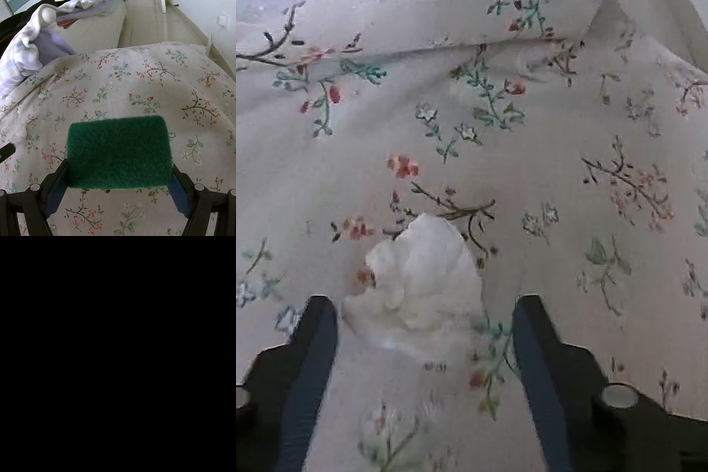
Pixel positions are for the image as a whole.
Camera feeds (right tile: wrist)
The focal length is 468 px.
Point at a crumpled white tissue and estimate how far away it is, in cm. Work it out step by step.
Location: (416, 289)
Endpoints: (366, 267), (483, 308)
Size in pixels = √((483 − 366)² + (308 − 267)²) = 124 px
Actual size ≈ 3.9 cm
Distance from the camera = focal length × actual size / size in pixels = 468 × 3.9 / 124 = 14.7 cm
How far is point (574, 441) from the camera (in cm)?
6.5
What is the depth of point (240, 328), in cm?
11.7
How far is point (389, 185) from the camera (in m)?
0.159
